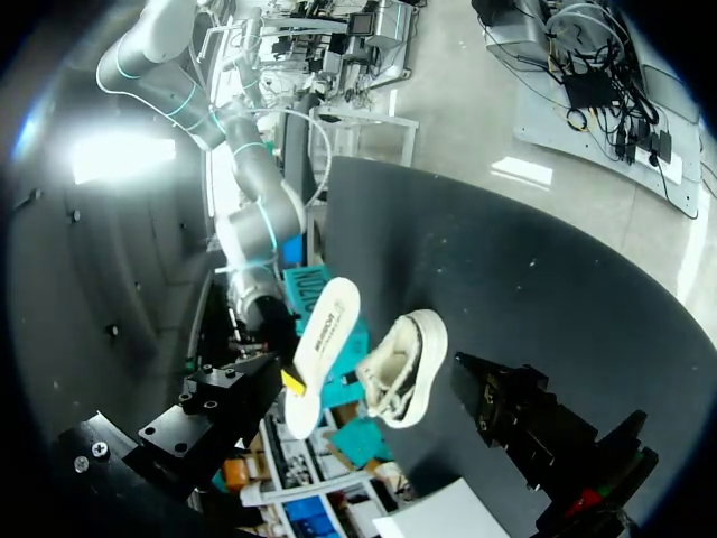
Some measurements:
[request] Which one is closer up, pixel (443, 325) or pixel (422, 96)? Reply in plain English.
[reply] Between pixel (422, 96) and pixel (443, 325), the nearer to the camera turns out to be pixel (443, 325).
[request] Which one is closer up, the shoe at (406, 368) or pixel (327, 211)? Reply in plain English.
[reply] Between pixel (327, 211) and the shoe at (406, 368), the nearer to the camera turns out to be the shoe at (406, 368).
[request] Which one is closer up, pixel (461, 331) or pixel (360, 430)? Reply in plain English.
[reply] Between pixel (360, 430) and pixel (461, 331), the nearer to the camera turns out to be pixel (461, 331).
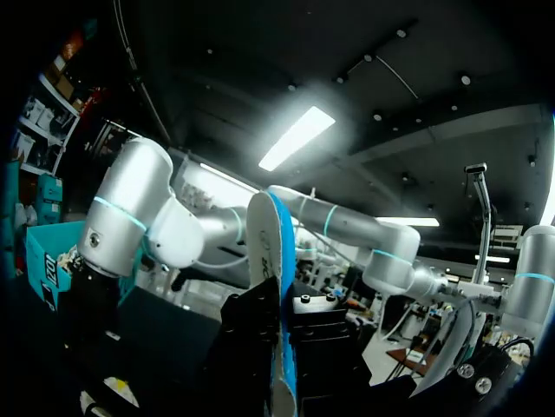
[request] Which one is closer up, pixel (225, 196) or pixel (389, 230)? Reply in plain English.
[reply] Between pixel (389, 230) and pixel (225, 196), the nearer to the camera turns out to be pixel (389, 230).
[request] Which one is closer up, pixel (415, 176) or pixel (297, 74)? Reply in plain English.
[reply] Between pixel (297, 74) and pixel (415, 176), the nearer to the camera turns out to be pixel (297, 74).
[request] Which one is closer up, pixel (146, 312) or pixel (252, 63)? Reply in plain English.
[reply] Between pixel (252, 63) and pixel (146, 312), the nearer to the camera turns out to be pixel (146, 312).
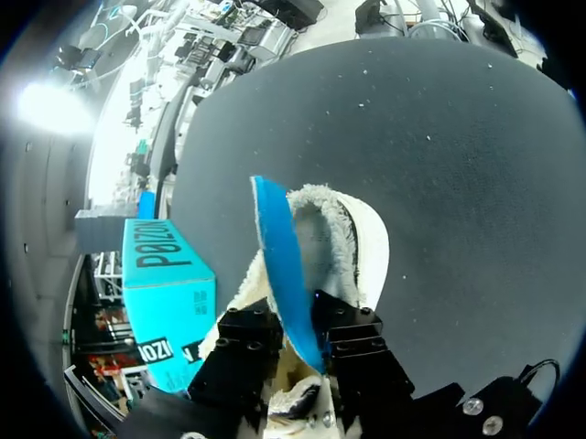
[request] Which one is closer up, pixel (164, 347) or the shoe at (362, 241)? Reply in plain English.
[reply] Between the shoe at (362, 241) and pixel (164, 347), the nearer to the camera turns out to be the shoe at (362, 241).
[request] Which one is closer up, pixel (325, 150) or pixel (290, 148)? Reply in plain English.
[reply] Between pixel (290, 148) and pixel (325, 150), the nearer to the camera turns out to be pixel (325, 150).
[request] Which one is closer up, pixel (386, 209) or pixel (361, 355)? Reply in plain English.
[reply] Between pixel (361, 355) and pixel (386, 209), the nearer to the camera turns out to be pixel (361, 355).
